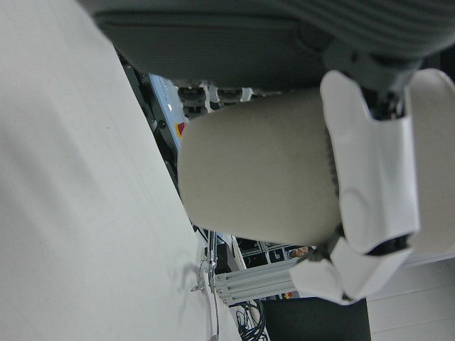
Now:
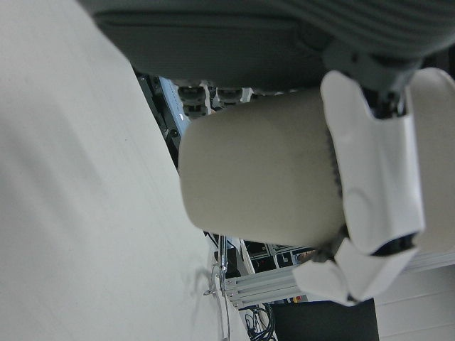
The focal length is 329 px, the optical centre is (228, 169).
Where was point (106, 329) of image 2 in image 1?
[81, 328]
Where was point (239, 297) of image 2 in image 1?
[229, 293]
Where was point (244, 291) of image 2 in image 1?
[234, 287]
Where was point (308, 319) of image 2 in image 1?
[300, 315]
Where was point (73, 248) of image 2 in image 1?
[45, 240]
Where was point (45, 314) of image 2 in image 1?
[10, 312]
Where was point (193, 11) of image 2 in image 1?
on the gripper
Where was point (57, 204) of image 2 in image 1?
[26, 192]
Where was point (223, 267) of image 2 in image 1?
[212, 262]
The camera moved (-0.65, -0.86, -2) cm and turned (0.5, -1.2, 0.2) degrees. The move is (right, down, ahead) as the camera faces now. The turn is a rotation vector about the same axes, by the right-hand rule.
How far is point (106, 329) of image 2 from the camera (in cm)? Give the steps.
Same point in image 1: (81, 328)
Lens distortion: small
With the camera's turn undone = (81, 328) rotated by (-0.5, 1.2, -0.2) degrees = (89, 331)
Disparity in x = 89 - 106 = -17 px
Pixels from centre = 89 - 228 = -139 px
Depth = (focal length · move right - pixels from centre · move ahead) / disparity = (329 · (-0.65) - (-139) · (-2)) / (-17) = (-213.85 - 278) / (-17) = -491.85 / (-17) = 28.9 cm
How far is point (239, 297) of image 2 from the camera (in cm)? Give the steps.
Same point in image 1: (229, 293)
Lens distortion: small
With the camera's turn undone = (229, 293) rotated by (-0.5, 1.2, -0.2) degrees = (236, 296)
Disparity in x = 236 - 239 = -3 px, too small to triangulate
Depth by eye ≈ 69.8 cm
